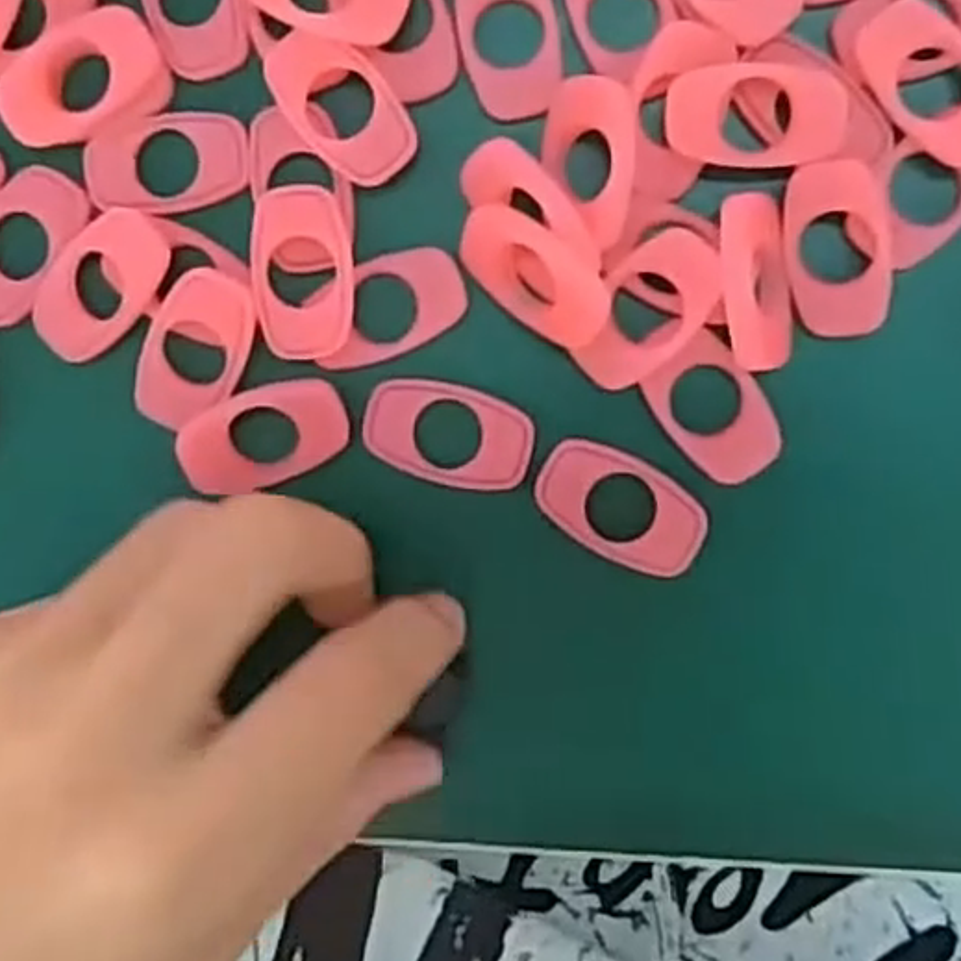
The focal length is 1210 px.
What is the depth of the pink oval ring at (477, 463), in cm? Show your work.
Endpoints: (364, 411), (531, 460)
Physical span ≈ 3.3 cm
Apparent span = √((531 − 364)² + (460 − 411)²) = 174 px
Depth = focal length × physical span ÷ apparent span = 1210 × 3.3 ÷ 174 = 22.9 cm
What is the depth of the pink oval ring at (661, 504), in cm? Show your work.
Endpoints: (543, 463), (699, 554)
Physical span ≈ 3.4 cm
Apparent span = √((699 − 543)² + (554 − 463)²) = 181 px
Depth = focal length × physical span ÷ apparent span = 1210 × 3.4 ÷ 181 = 22.7 cm
